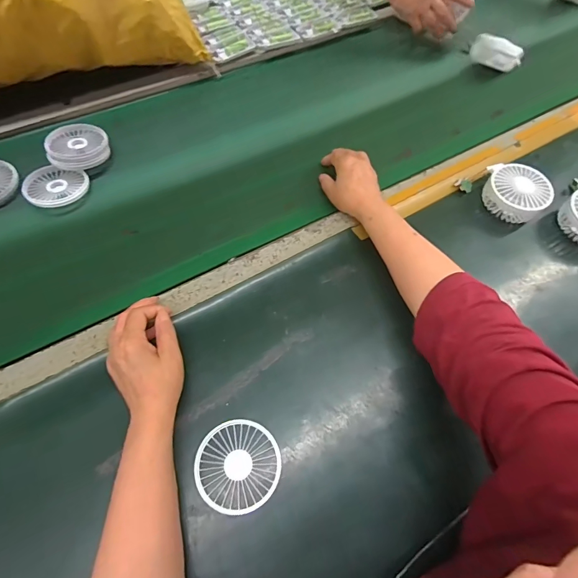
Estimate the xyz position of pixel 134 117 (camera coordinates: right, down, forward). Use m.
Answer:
(-0.264, -0.294, 0.632)

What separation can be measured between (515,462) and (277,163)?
62.2cm

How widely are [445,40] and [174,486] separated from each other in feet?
3.111

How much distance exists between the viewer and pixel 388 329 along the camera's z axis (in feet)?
1.541

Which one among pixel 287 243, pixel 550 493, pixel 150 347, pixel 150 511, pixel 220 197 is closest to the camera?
pixel 550 493

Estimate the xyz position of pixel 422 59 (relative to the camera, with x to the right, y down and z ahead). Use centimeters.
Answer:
(27.8, -47.7, 76.9)

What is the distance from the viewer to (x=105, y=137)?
1.966 ft

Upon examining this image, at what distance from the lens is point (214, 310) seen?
47.3 cm

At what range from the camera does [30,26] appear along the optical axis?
543 millimetres

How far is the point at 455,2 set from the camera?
0.709 m

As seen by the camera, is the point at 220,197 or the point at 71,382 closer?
the point at 71,382

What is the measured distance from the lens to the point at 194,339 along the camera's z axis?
45.8cm

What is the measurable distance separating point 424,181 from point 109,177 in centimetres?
50.1

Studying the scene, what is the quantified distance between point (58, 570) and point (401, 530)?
0.355 metres

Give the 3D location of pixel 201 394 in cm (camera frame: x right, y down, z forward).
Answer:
(-10.3, 12.4, 43.6)

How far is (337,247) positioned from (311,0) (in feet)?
2.056

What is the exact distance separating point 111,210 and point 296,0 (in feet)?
2.016

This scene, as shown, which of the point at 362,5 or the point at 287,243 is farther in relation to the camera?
the point at 362,5

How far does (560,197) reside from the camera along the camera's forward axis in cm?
58.9

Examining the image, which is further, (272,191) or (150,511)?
(272,191)

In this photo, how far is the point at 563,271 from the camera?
52.0cm

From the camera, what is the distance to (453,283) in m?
0.394

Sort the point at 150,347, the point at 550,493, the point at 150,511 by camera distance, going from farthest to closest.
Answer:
the point at 150,347, the point at 150,511, the point at 550,493
